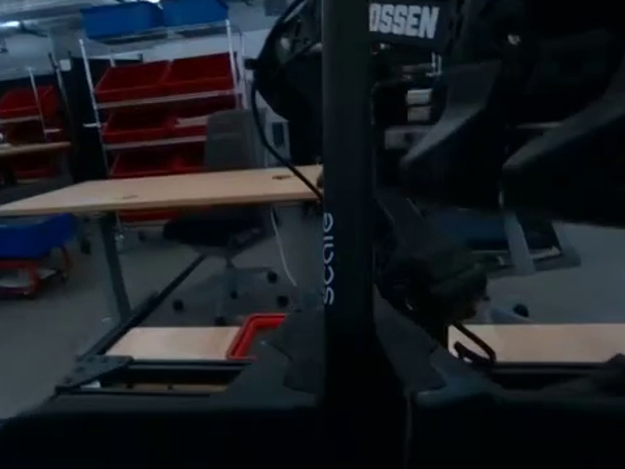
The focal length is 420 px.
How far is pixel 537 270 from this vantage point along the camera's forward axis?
56.62 inches

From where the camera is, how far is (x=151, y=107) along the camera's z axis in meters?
3.351

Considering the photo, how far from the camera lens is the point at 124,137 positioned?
3.358 meters

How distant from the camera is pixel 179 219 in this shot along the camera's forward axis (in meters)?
2.411

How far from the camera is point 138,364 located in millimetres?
477

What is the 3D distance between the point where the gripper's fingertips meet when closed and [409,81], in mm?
148

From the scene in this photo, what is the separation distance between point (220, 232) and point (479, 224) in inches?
52.67

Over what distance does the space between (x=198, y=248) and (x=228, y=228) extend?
0.219 metres

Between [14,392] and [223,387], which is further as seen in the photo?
[14,392]

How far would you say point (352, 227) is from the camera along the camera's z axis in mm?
81

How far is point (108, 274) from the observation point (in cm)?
229.0

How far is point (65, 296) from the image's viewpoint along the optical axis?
9.432 ft

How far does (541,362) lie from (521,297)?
2.006 metres

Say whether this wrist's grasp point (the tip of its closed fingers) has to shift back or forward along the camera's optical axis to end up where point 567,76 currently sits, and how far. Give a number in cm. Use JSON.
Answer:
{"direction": "forward", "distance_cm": 6.0}

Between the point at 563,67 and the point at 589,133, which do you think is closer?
the point at 589,133

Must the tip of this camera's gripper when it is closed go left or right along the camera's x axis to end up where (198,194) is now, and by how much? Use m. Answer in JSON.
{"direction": "left", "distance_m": 0.489}

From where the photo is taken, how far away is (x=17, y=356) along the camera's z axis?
2115 millimetres

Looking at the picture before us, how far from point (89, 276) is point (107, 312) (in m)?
0.821

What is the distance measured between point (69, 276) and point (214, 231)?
5.672ft

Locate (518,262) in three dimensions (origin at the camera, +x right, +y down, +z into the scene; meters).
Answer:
(0.686, 0.093, 1.425)

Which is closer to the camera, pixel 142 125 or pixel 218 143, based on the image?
pixel 218 143

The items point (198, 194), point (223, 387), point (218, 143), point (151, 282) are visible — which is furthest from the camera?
point (151, 282)

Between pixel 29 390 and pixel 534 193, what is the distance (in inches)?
90.39

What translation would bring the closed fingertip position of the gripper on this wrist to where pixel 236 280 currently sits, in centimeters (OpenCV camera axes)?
(-50.5, 28.1, 262.0)

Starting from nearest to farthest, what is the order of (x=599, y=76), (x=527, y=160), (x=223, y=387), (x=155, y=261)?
(x=527, y=160) → (x=599, y=76) → (x=223, y=387) → (x=155, y=261)

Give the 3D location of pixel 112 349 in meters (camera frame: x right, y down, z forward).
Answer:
(-0.264, 0.152, 0.541)

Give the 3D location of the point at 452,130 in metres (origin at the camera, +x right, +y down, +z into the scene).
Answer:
(0.049, -0.037, 0.151)
